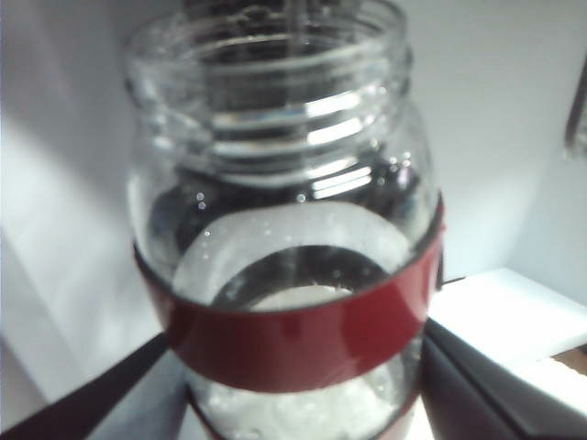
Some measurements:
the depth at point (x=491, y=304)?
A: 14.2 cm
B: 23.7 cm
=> B
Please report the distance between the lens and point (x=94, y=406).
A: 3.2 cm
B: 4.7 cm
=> B
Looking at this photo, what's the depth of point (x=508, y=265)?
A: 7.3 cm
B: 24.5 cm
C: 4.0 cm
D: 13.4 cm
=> B
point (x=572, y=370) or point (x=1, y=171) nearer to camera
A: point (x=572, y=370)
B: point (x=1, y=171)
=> B
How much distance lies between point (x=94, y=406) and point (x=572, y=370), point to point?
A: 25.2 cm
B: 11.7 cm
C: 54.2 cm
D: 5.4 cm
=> A
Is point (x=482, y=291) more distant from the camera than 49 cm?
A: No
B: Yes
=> A
